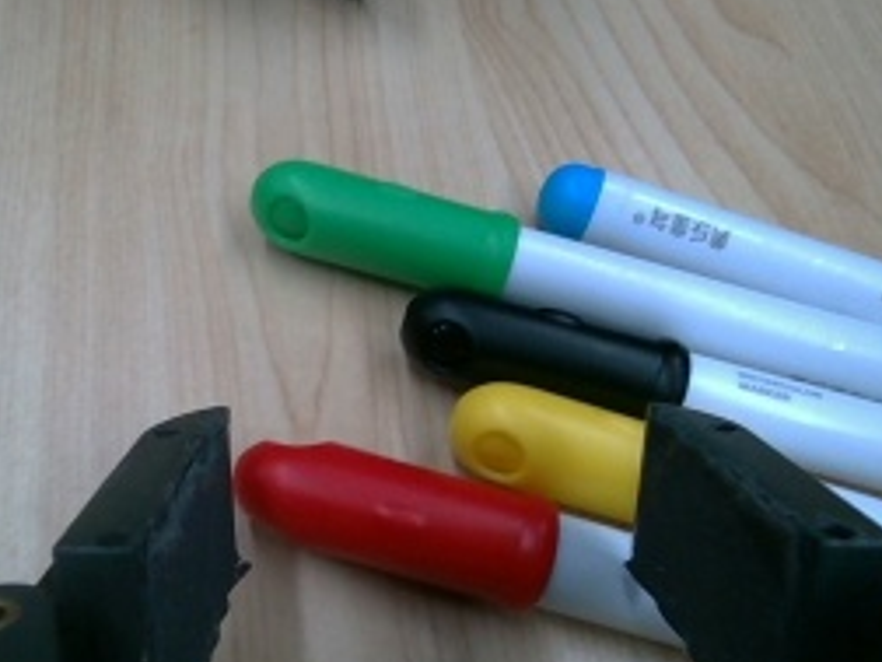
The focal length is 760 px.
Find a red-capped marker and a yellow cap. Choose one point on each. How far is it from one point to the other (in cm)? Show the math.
Red-capped marker: pixel (463, 537), depth ≈ 10.9 cm
Yellow cap: pixel (547, 446), depth ≈ 11.6 cm
Gap in the image plane ≈ 1.9 cm
Depth gap = 11.6 - 10.9 = 0.7 cm
Straight-line distance = sqrt(gap in the image plane^2 + depth gap^2) = sqrt(1.9^2 + 0.7^2) = 2.0 cm
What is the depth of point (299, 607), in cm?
11.5
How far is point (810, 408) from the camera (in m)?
0.12
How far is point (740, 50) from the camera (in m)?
0.19
